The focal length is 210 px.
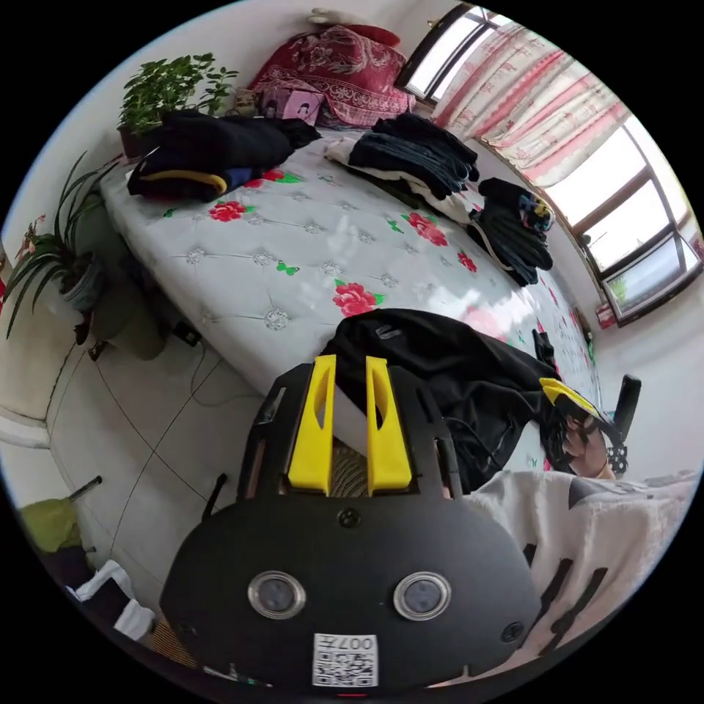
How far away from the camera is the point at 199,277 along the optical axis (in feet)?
0.760

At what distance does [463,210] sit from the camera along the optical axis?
22.67 inches

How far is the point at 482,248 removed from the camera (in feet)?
2.023

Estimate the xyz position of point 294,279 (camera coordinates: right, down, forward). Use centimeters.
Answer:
(-9.5, -11.8, 29.0)

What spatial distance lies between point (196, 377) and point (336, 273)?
886 millimetres

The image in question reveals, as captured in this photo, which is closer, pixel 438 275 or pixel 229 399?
pixel 438 275

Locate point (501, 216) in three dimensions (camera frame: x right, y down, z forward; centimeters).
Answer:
(50.4, -49.3, 51.3)

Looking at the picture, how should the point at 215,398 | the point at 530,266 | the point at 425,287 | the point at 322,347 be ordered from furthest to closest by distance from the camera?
the point at 215,398
the point at 530,266
the point at 425,287
the point at 322,347

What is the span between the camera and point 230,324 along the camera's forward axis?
23.8cm

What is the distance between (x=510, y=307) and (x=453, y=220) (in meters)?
0.374

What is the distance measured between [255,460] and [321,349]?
21.6 cm

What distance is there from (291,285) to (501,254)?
0.766m

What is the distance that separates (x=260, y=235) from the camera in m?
0.293

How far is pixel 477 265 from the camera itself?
1.783ft

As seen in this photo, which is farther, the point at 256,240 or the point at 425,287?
the point at 425,287

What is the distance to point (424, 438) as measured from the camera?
2.92 inches

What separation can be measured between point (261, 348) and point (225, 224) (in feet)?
0.808

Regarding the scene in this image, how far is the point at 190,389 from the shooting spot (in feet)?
2.491

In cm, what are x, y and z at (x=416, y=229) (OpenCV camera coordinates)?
(15.5, -33.7, 47.1)

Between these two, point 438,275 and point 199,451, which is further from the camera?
point 199,451

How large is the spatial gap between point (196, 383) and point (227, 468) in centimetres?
41.2

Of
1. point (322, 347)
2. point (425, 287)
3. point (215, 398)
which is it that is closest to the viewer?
point (322, 347)

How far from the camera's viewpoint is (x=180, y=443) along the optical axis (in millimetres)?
662
